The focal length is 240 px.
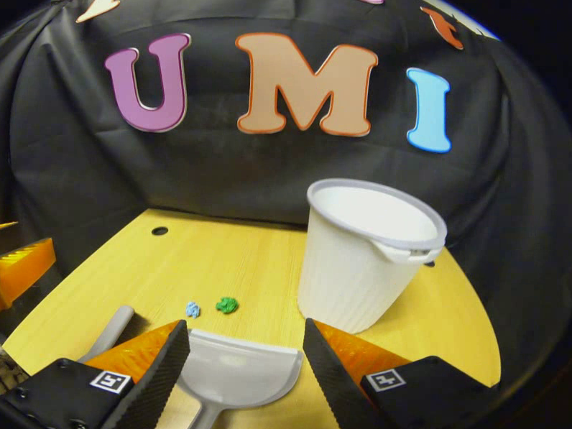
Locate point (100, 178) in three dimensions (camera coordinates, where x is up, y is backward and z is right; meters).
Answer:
(0.131, -0.502, -0.528)

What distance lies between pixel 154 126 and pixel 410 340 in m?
0.768

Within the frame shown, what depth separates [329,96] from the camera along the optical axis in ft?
1.444

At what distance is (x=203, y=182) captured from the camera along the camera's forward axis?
549 mm

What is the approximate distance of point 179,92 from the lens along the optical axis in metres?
0.409

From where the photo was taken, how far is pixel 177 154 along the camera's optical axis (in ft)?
1.630

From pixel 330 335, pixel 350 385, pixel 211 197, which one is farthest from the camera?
pixel 211 197

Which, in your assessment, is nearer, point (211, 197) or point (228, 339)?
point (228, 339)

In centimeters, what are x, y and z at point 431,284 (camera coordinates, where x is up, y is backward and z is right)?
(-19.7, -49.8, 39.7)

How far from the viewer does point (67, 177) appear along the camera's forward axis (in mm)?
423

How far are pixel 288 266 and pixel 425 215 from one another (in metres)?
0.336

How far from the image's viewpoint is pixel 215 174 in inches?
21.18

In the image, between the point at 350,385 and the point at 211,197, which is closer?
the point at 350,385

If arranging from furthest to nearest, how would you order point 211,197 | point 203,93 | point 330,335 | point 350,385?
point 211,197, point 203,93, point 330,335, point 350,385

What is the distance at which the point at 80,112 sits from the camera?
0.365 meters

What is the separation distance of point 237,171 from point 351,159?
0.275 meters

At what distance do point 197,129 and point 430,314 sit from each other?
71.6 centimetres

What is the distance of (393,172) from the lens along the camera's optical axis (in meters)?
0.521

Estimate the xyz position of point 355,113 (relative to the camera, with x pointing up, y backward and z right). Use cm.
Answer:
(25.7, -46.1, 16.5)

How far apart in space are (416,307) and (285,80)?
2.066 ft

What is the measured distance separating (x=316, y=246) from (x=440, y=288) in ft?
1.452

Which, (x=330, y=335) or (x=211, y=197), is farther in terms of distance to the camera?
(x=211, y=197)

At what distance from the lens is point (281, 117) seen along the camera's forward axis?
46.5 cm
